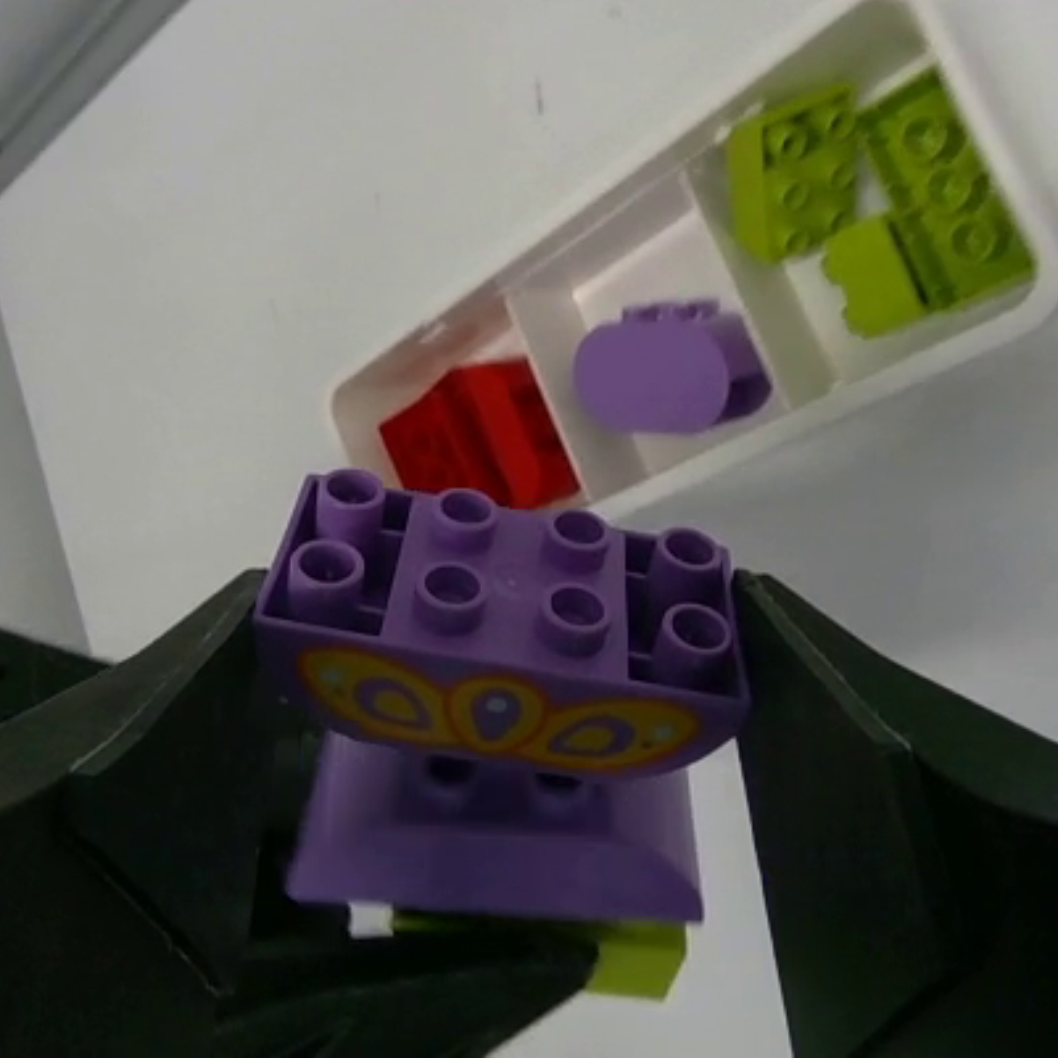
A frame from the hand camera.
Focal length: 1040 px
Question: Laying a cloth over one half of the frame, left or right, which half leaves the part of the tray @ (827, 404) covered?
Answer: right

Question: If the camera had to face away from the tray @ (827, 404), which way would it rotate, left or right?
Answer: left

